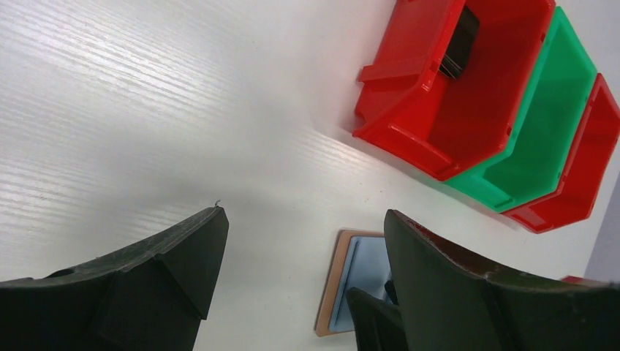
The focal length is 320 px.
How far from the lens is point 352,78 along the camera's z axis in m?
0.27

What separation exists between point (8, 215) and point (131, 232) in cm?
6.1

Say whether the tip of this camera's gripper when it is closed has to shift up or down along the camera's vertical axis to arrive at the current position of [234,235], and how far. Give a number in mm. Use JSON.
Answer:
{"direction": "down", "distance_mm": 26}

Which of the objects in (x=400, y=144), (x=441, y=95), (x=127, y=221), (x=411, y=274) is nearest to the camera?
(x=411, y=274)

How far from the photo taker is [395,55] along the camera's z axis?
25.3 cm

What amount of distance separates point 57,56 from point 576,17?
0.61 metres

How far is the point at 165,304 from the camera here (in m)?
0.09

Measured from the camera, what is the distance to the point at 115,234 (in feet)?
0.66

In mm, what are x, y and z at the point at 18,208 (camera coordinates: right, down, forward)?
(-164, 16, 174)

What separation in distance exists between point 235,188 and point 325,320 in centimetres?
16.2

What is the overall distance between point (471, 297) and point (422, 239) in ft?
0.12

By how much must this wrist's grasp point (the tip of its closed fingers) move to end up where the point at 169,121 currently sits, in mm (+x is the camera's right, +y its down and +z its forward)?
(-90, -54, 56)

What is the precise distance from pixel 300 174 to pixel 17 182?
176 mm

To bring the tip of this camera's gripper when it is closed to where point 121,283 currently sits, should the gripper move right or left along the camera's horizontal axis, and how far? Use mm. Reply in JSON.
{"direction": "left", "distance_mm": 38}

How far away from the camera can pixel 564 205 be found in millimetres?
420

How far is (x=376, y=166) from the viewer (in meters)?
0.31

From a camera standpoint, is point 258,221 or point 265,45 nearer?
point 265,45

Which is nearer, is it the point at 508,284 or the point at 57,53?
the point at 508,284

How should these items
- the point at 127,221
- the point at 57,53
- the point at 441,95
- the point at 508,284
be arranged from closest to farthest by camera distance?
the point at 508,284 → the point at 57,53 → the point at 127,221 → the point at 441,95

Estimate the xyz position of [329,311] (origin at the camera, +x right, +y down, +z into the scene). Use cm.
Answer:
(1.4, 12.8, 30.4)

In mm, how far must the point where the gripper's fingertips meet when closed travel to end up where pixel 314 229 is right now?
134

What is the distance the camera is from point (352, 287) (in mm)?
311

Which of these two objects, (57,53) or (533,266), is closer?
(57,53)

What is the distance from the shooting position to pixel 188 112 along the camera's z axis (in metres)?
0.21

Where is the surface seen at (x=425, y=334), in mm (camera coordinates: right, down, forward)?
(33, 46, 93)

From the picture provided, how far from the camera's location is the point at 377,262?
32.4 cm

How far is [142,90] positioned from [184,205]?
7.9 cm
